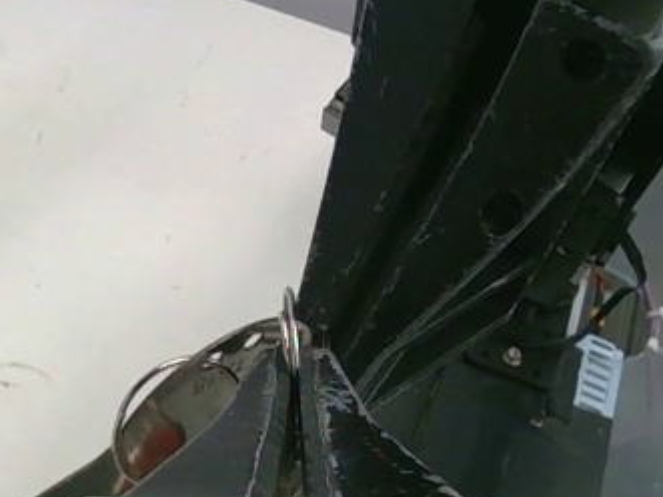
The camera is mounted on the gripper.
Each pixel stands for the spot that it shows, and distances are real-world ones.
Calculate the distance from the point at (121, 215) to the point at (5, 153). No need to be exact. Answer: 12 cm
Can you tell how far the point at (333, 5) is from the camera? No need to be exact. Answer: 94 cm
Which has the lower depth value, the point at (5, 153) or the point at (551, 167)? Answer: the point at (551, 167)
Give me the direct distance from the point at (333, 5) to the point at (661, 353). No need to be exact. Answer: 50 cm
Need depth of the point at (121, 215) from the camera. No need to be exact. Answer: 70 cm
